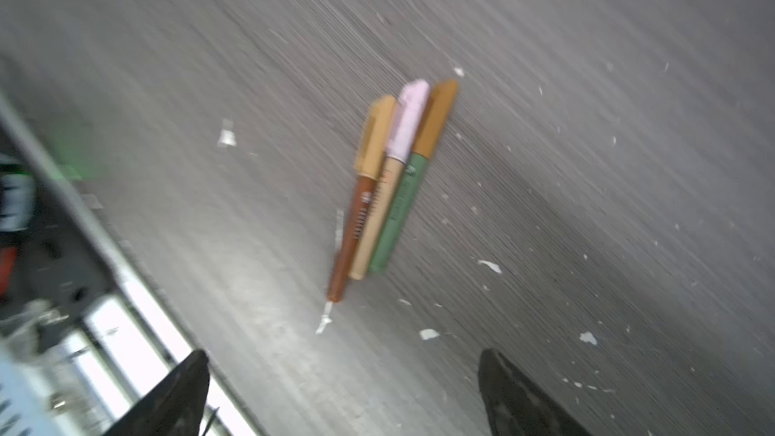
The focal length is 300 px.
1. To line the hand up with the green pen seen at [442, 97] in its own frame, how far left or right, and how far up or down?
right by 6.2 centimeters / up by 4.9 centimeters
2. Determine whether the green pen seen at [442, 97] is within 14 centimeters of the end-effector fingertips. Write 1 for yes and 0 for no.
0
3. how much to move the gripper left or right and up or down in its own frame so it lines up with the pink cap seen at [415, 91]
right by 4.4 centimeters / up by 5.1 centimeters
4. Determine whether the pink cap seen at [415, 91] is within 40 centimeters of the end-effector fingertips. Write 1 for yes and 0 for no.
1
